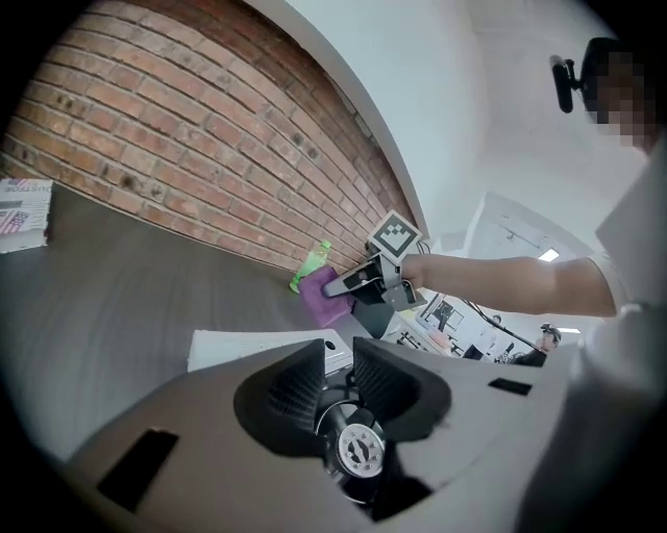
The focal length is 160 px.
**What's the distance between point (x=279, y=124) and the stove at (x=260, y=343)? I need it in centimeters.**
57.1

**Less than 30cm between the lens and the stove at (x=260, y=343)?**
Yes

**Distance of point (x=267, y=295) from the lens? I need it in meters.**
0.432

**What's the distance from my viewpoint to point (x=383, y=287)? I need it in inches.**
10.8

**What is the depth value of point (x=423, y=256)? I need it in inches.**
10.0

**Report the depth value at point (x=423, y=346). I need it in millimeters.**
1110

